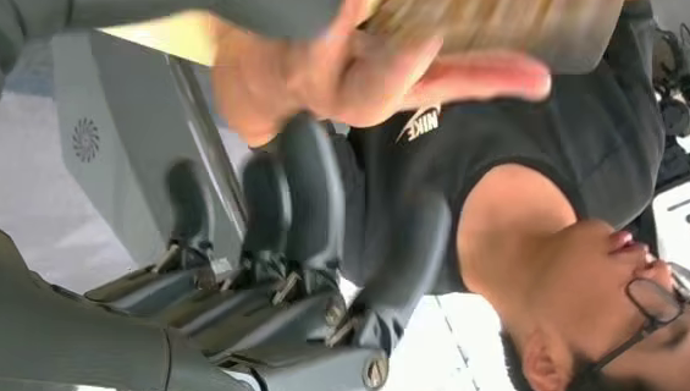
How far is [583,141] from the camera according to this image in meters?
0.642

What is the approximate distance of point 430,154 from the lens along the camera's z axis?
2.053 ft

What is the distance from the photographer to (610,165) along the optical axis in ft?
2.117

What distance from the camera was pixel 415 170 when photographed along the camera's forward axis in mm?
621

